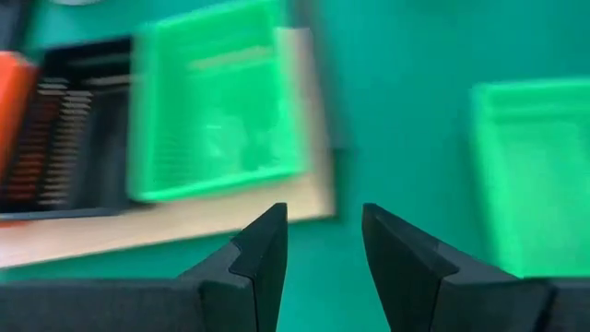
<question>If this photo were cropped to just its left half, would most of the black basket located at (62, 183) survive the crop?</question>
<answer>Yes</answer>
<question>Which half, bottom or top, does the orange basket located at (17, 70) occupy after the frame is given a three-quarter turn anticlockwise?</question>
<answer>Top</answer>
